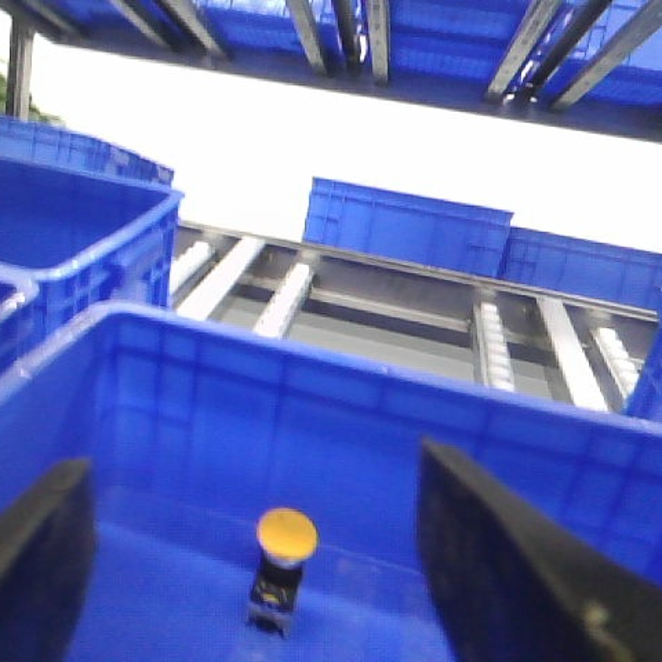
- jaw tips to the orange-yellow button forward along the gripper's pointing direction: 25.9 centimeters
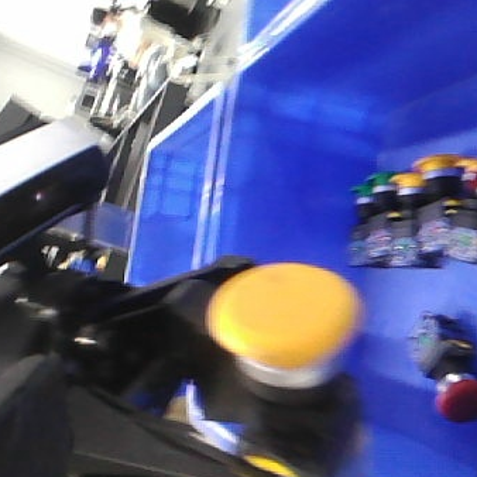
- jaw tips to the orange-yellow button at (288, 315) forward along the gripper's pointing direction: 6.1 centimeters
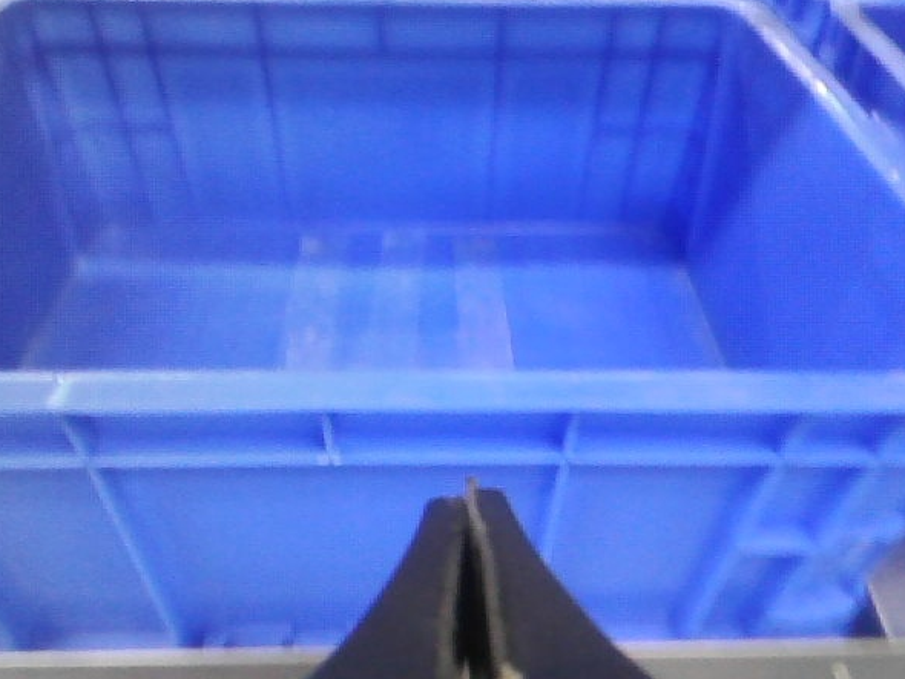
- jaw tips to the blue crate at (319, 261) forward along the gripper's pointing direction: 39.1 centimeters
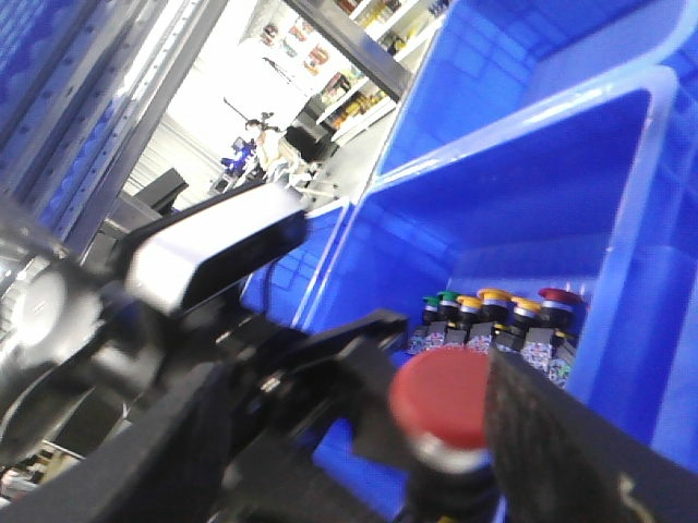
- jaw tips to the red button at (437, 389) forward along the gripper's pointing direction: 3.2 centimeters
